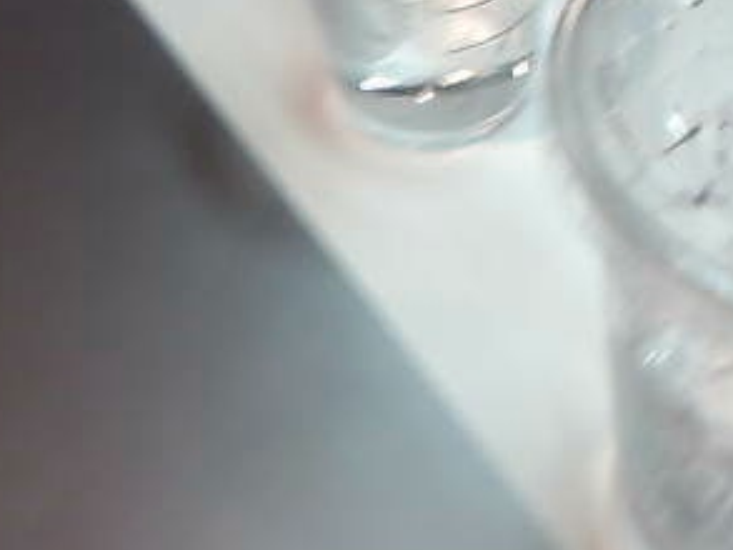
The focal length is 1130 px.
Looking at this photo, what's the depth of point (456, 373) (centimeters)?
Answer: 27.4 cm.
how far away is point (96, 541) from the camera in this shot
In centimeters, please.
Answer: 23.9 cm.
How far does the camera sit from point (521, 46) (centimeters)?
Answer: 31.2 cm.
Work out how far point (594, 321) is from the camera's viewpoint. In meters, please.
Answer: 0.278 m.
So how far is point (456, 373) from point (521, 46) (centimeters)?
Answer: 9.8 cm.
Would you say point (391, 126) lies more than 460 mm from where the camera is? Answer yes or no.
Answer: No.
